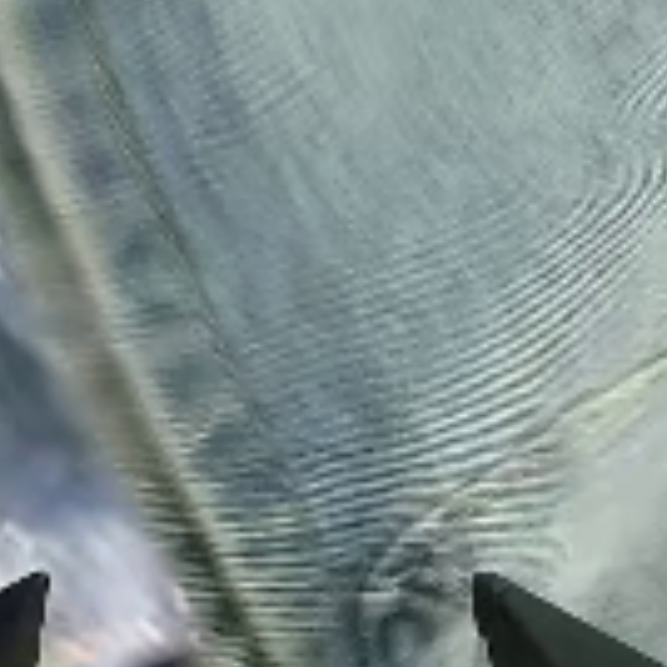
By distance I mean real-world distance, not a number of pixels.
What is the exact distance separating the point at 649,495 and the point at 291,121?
159 millimetres

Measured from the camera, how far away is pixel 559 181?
29.5 centimetres

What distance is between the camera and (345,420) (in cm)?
27.1

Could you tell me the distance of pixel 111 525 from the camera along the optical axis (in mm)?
240

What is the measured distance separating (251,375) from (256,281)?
0.066 ft

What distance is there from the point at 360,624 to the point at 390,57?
131mm

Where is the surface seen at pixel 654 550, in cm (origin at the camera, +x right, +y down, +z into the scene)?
(9.0, 6.1, 34.4)

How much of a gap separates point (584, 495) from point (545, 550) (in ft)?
0.060

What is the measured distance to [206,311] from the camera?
0.244 m

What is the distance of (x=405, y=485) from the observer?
0.285m

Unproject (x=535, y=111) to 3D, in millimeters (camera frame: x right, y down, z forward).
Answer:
(46, -51, 286)

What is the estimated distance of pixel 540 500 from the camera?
1.026ft

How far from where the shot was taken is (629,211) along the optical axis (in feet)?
1.020

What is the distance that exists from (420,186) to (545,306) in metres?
0.051

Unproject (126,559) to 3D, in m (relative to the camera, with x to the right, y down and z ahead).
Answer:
(-0.043, 0.047, 0.243)

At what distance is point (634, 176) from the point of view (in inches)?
12.18

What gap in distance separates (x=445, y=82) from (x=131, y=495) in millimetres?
113

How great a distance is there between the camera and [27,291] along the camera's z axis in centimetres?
22.0
